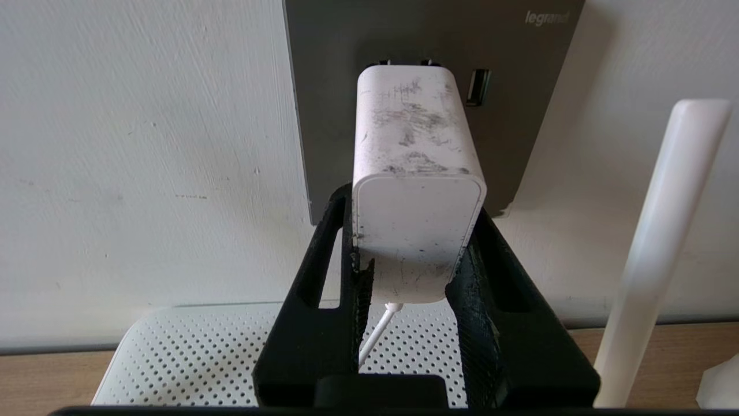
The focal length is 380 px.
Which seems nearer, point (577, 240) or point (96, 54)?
point (96, 54)

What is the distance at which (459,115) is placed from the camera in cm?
9.7

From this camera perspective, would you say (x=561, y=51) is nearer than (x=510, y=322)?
No

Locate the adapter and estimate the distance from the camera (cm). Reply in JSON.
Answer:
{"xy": [416, 190], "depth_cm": 8.4}

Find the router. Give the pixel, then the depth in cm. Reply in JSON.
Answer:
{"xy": [190, 358], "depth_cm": 18.7}

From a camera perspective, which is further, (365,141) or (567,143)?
(567,143)

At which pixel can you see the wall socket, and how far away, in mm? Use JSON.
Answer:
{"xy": [427, 41], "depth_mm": 113}

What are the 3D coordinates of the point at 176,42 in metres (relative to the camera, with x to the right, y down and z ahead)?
(-0.061, -0.054, 0.118)

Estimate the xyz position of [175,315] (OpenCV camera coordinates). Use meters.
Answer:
(-0.107, 0.056, 0.205)

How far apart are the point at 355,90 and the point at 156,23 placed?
0.064 metres

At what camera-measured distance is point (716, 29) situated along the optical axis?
4.83 inches

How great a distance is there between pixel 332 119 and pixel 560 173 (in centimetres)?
9.9

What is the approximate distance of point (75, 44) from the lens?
117 mm

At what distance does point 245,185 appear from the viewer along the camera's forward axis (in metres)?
0.156

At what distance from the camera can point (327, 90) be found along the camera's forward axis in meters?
0.121

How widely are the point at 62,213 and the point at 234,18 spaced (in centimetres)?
11.9

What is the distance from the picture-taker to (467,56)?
0.383 ft

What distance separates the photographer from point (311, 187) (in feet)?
0.482

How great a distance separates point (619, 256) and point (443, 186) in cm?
16.5

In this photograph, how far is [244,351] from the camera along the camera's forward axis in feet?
0.626
